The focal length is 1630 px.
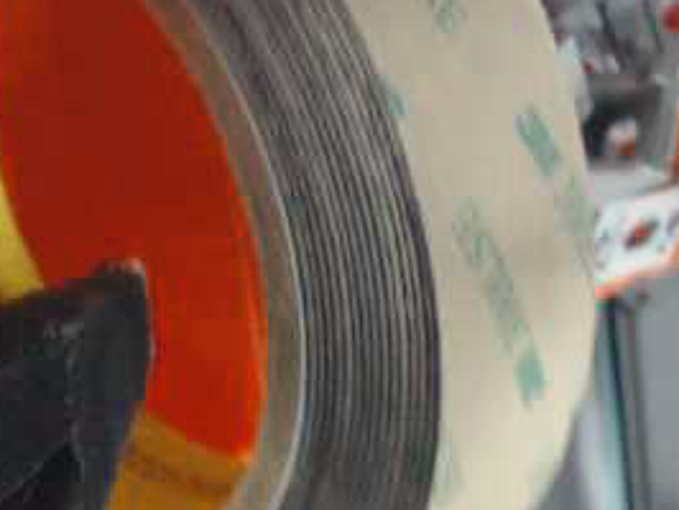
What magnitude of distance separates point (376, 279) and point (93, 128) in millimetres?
83

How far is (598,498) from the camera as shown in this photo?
2.568ft

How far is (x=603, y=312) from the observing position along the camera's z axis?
0.76 meters

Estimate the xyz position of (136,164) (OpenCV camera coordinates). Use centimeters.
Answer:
(-2.6, -1.2, 21.6)

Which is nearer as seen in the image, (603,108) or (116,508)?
(116,508)

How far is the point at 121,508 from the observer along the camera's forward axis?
200mm

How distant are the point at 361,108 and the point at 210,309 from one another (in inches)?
3.18

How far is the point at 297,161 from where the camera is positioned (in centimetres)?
14.5

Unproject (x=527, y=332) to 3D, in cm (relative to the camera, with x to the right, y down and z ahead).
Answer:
(1.8, 0.7, 15.5)

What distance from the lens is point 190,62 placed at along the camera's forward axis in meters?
0.15

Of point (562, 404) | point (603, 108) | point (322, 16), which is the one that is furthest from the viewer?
point (603, 108)

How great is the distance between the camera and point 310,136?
144 millimetres

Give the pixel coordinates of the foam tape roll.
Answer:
(208, 174)

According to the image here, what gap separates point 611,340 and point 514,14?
0.63 m

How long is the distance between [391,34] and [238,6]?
0.046ft

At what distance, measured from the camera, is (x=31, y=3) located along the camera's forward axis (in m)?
0.22

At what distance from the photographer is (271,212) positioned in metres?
0.15

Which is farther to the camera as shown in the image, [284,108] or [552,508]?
[552,508]
